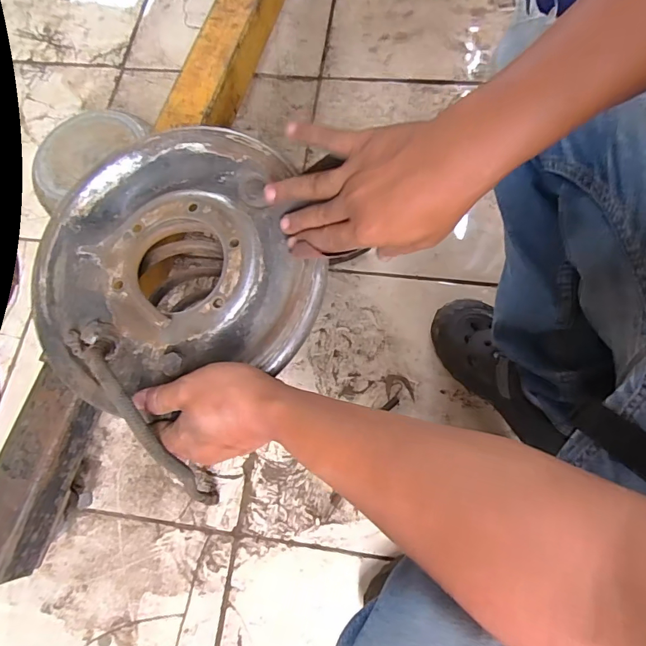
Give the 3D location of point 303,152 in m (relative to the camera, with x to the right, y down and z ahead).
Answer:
(-0.035, -0.304, 0.786)

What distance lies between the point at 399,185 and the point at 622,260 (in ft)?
0.678

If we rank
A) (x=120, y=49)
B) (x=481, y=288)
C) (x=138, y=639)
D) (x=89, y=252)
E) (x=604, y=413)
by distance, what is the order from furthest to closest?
1. (x=120, y=49)
2. (x=481, y=288)
3. (x=138, y=639)
4. (x=89, y=252)
5. (x=604, y=413)

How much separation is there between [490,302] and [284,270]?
40.2 centimetres

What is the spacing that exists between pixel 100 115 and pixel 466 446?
70.4cm

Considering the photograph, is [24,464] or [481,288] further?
[481,288]

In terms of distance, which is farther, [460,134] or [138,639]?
[138,639]

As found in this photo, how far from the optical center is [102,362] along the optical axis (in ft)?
1.085

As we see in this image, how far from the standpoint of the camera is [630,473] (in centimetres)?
26.7

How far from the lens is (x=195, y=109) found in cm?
61.4

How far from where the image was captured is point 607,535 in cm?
17.7

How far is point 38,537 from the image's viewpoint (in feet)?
1.589

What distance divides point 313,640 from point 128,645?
0.763 feet

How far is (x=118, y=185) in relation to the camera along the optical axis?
42.8 cm

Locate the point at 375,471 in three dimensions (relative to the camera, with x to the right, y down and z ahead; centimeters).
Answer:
(3.0, 8.4, 24.9)

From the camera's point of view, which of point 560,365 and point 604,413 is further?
point 560,365

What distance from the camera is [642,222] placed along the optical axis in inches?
13.36

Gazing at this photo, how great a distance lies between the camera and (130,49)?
879mm

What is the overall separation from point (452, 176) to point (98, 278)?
317 millimetres

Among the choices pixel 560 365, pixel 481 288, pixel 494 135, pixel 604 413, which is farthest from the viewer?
pixel 481 288

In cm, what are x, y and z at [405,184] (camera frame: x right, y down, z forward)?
(5.3, -8.9, 28.2)

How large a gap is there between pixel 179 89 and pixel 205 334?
43.9cm

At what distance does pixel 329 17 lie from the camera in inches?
35.12
